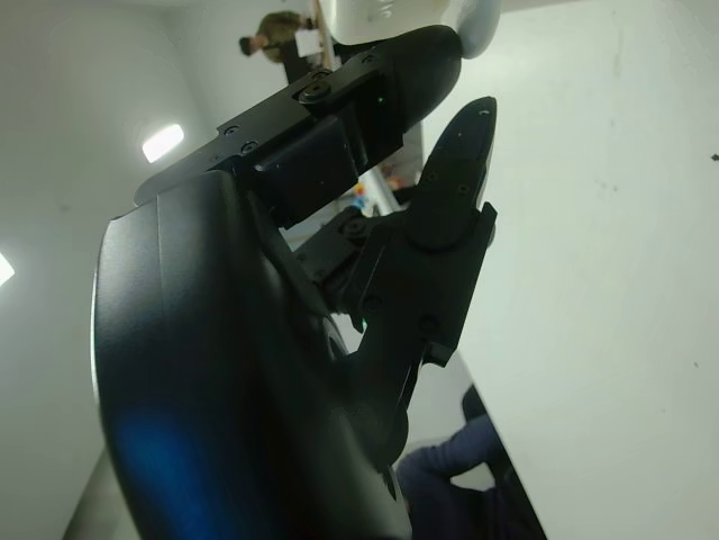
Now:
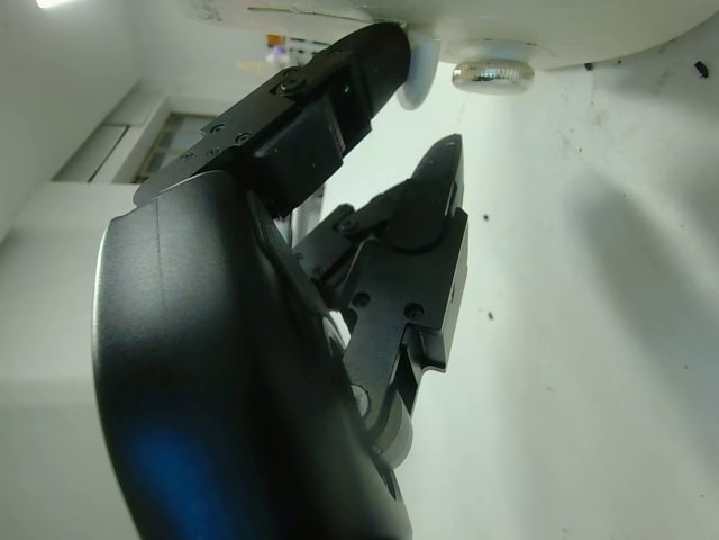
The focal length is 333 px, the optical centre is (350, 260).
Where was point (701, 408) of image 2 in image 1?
out of view
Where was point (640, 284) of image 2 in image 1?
out of view
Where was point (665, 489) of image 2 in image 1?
out of view
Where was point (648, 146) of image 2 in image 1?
out of view
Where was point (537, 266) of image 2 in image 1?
out of view
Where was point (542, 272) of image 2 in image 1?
out of view
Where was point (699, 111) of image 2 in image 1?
out of view
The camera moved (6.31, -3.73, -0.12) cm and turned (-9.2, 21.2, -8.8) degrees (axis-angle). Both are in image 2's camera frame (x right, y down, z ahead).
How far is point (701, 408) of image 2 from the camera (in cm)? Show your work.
Same point in image 1: out of view, so can't triangulate
Estimated depth ≈ 9.9 cm
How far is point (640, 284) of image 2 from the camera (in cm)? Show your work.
Same point in image 1: out of view, so can't triangulate
Estimated depth ≈ 11.6 cm
